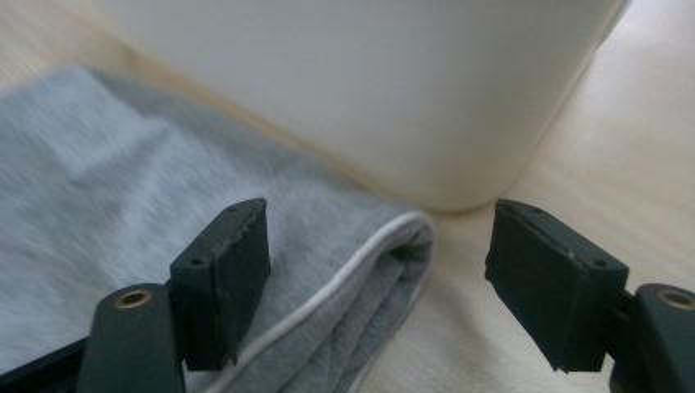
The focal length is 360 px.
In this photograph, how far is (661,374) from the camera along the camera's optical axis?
1.99 inches

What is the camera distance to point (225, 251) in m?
0.07

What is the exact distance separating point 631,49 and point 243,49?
0.661ft

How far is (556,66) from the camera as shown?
83mm

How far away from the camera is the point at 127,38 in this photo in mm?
214

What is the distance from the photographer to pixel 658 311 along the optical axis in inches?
2.30

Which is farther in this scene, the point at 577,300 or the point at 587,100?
the point at 587,100

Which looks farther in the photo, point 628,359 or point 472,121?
point 472,121

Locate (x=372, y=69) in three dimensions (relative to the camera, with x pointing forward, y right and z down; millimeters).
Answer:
(99, 7, -35)

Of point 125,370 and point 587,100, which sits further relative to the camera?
point 587,100

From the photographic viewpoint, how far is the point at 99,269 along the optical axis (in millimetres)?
110

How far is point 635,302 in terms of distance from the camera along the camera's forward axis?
62 millimetres

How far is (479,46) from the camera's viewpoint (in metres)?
0.08

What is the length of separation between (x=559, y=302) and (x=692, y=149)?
13.9 cm

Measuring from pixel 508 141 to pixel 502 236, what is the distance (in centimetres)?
3.3

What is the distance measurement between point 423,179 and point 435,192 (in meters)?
0.01

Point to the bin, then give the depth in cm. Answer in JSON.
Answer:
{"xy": [367, 82], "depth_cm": 10.5}

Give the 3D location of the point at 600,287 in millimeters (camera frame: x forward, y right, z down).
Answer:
(65, 46, 17)
